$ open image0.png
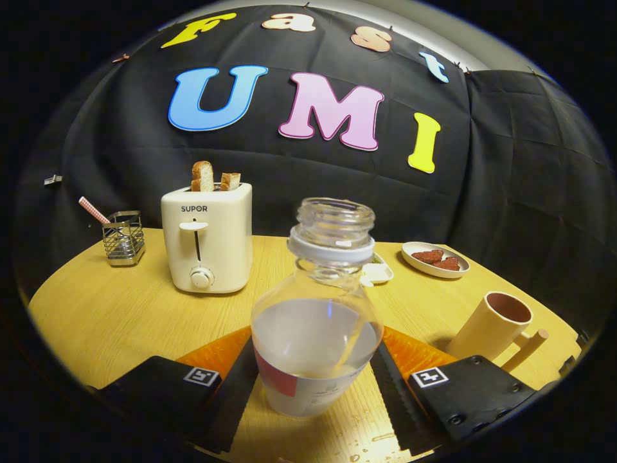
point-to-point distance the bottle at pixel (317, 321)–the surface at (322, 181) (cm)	60
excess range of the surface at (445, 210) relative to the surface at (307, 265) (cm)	78
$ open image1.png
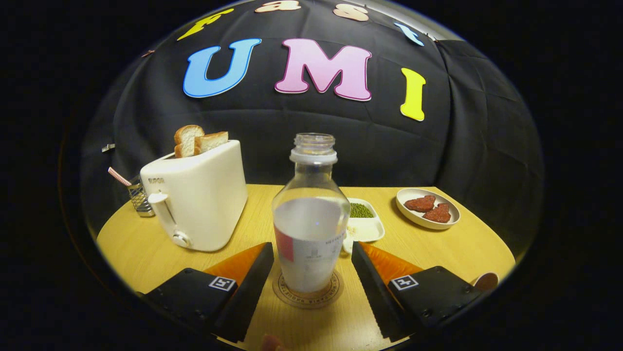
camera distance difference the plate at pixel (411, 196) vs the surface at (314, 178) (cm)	31
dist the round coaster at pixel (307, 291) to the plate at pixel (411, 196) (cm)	41
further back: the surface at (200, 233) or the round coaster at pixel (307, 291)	surface at (200, 233)
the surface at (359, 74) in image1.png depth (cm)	44
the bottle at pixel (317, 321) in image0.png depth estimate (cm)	8
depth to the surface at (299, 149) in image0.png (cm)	59
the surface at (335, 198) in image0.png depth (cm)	67
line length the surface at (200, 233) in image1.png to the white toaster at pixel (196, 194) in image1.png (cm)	7
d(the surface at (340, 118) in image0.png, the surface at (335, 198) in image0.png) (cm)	31
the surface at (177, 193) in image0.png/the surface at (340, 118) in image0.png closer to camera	surface at (177, 193) in image0.png
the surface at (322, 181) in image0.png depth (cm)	64
